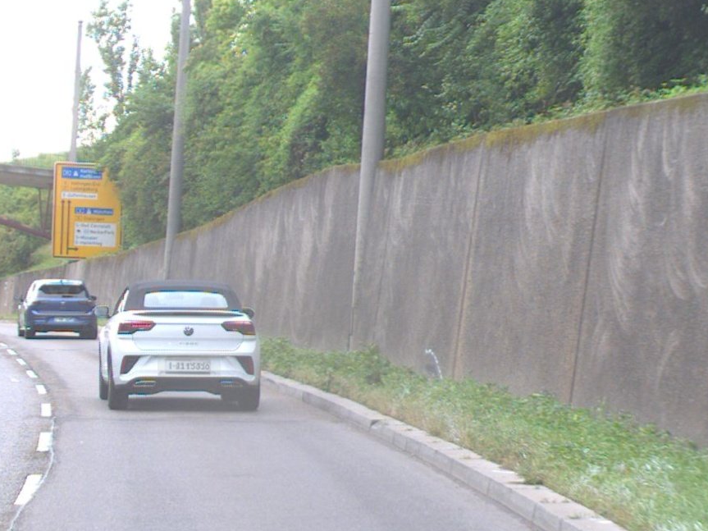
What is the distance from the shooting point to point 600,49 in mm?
35257

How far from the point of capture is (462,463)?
23350 mm

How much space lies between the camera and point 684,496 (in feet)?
54.2

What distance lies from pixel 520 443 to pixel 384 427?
22.2ft

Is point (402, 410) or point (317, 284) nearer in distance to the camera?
point (402, 410)

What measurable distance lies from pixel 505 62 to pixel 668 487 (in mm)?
25539

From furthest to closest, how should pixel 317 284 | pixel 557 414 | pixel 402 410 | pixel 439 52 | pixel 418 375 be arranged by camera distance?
pixel 317 284 → pixel 439 52 → pixel 418 375 → pixel 402 410 → pixel 557 414

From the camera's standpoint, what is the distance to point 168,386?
105 feet

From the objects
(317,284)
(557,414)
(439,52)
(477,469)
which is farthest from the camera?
(317,284)

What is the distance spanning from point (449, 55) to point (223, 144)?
27.1m

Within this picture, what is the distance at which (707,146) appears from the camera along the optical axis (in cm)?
2217

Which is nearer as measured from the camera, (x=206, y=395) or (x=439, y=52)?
(x=206, y=395)

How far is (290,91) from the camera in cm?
6845

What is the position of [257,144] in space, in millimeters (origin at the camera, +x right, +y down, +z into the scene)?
(-2391, -2991, 69793)

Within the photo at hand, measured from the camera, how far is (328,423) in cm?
2992

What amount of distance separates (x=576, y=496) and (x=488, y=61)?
2230 cm

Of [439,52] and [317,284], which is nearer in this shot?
[439,52]

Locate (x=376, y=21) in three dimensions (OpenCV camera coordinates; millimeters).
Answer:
(427, -4516, 52570)

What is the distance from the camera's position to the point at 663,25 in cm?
3183

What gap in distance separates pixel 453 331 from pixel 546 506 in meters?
17.4

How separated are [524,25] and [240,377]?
32.3ft

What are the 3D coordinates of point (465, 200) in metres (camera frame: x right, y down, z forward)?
(1.43, -0.83, 36.05)

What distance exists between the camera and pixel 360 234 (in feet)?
154
